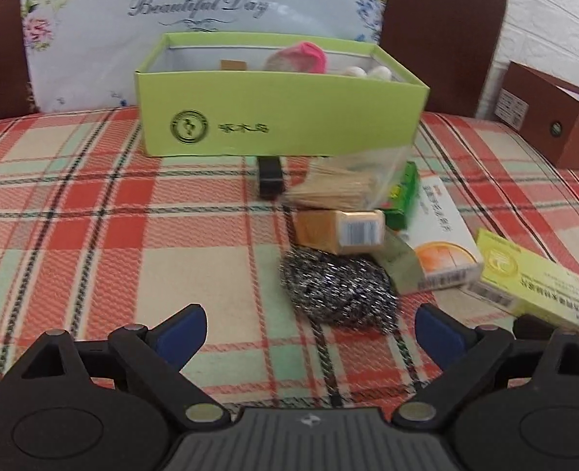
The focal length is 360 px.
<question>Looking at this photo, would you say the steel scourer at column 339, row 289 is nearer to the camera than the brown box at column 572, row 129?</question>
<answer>yes</answer>
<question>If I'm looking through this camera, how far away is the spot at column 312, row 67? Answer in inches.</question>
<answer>approximately 12.6 in</answer>
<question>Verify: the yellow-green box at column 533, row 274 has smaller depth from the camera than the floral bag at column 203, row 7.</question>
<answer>yes</answer>
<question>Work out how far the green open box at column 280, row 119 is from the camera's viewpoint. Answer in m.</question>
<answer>approximately 0.326 m</answer>
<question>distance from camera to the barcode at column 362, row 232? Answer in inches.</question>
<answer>approximately 7.8 in</answer>
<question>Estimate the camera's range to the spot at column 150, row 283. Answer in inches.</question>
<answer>approximately 9.1 in</answer>
